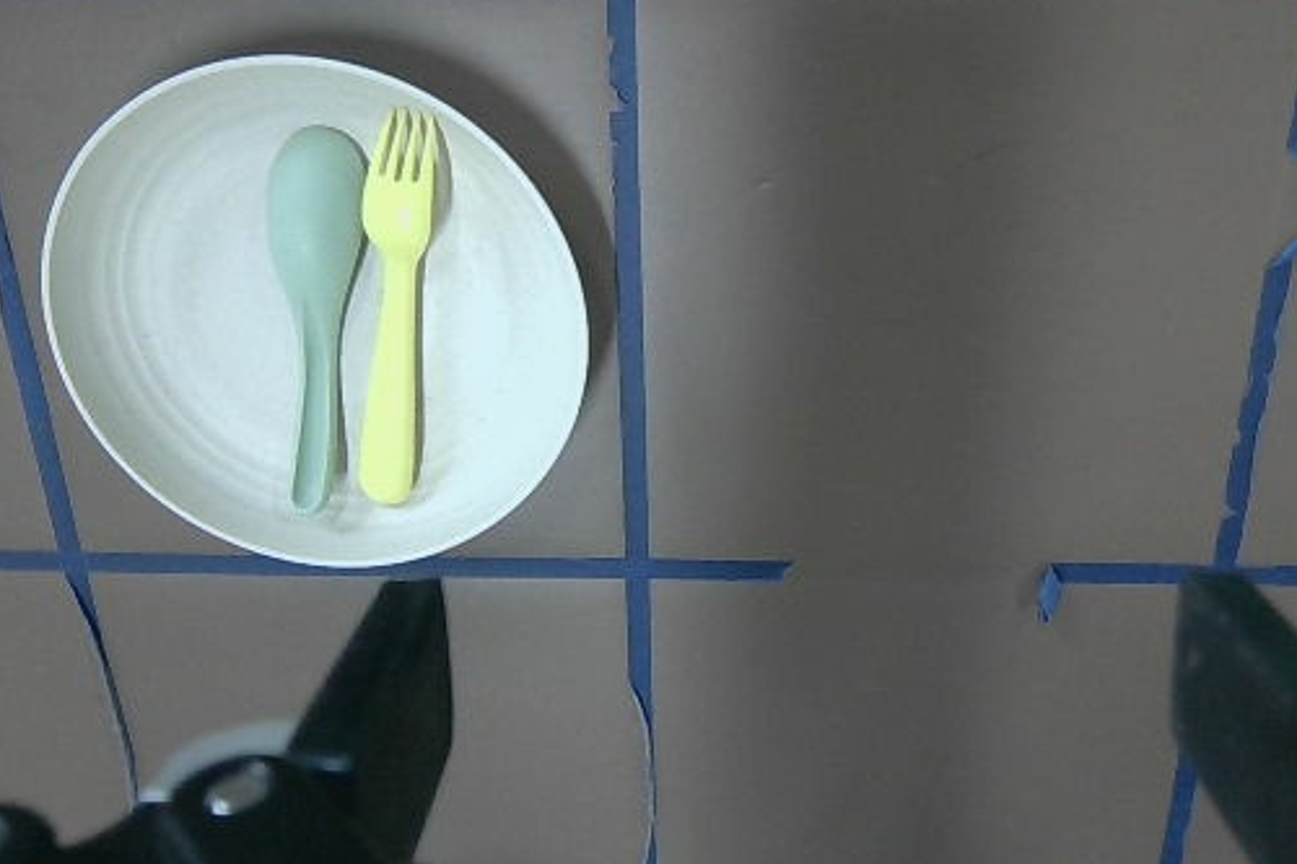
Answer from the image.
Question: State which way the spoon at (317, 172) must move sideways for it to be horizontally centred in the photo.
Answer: right

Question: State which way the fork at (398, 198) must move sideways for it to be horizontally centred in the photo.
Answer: right

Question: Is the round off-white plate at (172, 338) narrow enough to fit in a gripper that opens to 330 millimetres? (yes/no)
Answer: Yes.

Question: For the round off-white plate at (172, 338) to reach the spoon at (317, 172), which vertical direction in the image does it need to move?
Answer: up

